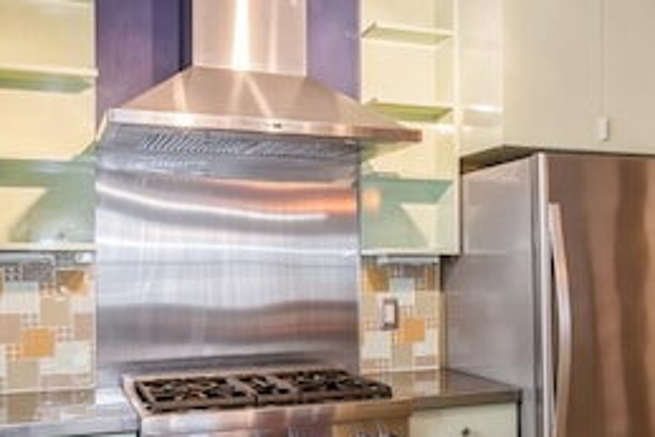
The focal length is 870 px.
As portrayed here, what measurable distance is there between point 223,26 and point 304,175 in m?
0.61

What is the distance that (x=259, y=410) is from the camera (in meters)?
2.46

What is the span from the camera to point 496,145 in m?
2.98

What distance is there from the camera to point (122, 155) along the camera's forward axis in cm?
301

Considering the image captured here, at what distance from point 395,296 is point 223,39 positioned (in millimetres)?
1115

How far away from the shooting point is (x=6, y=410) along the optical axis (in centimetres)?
261

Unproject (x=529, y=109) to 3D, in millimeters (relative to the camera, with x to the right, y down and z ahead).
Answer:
(697, -372, 2948)

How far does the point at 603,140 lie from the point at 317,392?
4.41 feet

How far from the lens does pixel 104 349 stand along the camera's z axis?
3.01m

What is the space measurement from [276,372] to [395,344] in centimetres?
48

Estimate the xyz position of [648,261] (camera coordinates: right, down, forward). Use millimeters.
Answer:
(1047, 140, 2726)

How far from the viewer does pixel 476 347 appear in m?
3.07

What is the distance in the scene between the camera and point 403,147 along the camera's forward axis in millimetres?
3197

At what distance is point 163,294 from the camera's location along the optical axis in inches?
121

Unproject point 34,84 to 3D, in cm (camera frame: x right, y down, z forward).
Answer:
(-91, -42, 298)

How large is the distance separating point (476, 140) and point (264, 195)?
30.7 inches

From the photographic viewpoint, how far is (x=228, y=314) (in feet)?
10.3

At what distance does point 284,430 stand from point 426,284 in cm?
106
